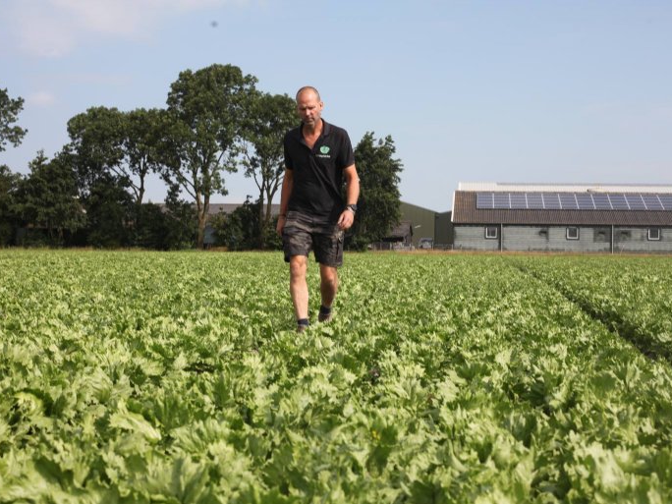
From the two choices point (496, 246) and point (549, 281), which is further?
point (496, 246)

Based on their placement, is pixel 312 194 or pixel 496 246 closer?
pixel 312 194

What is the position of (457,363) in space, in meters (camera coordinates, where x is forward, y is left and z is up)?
(5.30, -0.90, -0.82)

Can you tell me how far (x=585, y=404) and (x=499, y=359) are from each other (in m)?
1.34

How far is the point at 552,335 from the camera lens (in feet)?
21.6

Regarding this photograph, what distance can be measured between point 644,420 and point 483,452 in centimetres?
98

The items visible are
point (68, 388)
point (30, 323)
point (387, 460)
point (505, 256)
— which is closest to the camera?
point (387, 460)

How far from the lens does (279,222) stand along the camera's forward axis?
24.6 feet

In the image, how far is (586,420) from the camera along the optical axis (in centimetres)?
328

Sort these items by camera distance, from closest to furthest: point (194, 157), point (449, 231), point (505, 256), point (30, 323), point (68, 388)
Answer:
point (68, 388)
point (30, 323)
point (505, 256)
point (194, 157)
point (449, 231)

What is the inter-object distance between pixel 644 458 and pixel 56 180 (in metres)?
60.0

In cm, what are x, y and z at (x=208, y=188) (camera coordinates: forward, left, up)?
(5574, 1001, 502)

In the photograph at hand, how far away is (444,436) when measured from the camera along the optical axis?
309 centimetres

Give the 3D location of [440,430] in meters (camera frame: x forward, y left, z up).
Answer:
(3.25, -0.48, -0.81)

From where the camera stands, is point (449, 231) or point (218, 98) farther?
point (449, 231)

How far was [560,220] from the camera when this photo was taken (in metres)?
61.0

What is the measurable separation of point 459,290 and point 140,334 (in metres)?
7.87

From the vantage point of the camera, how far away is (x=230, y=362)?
5.15m

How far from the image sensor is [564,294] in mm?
14450

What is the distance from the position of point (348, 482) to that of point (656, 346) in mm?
5834

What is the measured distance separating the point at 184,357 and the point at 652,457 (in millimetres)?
3181

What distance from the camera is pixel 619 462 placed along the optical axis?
2620mm

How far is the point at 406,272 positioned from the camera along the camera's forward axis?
19889mm
